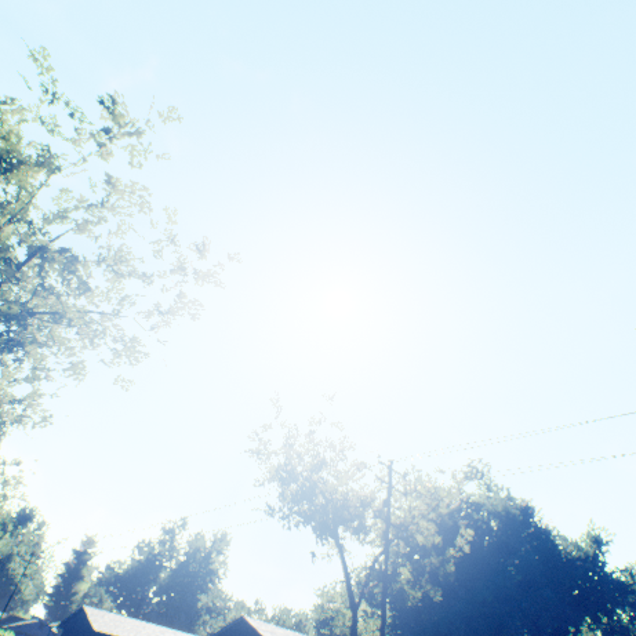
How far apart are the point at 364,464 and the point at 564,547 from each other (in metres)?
36.0

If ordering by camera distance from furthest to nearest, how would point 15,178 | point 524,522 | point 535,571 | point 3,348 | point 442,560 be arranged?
point 524,522, point 535,571, point 442,560, point 3,348, point 15,178

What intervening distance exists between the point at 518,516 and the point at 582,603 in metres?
9.99

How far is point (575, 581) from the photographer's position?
47761 mm

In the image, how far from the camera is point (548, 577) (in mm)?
46589

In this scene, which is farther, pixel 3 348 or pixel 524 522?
pixel 524 522

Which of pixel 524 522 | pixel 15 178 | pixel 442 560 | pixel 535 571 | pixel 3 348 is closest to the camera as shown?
pixel 15 178

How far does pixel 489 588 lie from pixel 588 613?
9967 millimetres

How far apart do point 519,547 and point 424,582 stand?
25986 millimetres

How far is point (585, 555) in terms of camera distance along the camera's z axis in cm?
4685

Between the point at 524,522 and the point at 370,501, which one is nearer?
the point at 370,501

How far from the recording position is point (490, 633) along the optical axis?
141ft

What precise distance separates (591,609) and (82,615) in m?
57.0

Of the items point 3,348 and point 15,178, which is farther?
point 3,348

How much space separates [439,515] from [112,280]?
26.8 meters

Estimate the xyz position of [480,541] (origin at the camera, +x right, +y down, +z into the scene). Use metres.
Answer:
(18.65, 26.06, 50.05)

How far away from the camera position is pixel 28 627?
71.0m

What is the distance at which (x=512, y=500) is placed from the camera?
180ft

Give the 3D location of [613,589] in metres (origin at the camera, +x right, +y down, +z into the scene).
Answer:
(30.95, 28.87, 45.92)

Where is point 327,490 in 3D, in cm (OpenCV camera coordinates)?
(61, 1216, 2997)

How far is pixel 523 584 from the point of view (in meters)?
48.9

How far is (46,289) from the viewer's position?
57.7ft

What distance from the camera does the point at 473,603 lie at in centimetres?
4832
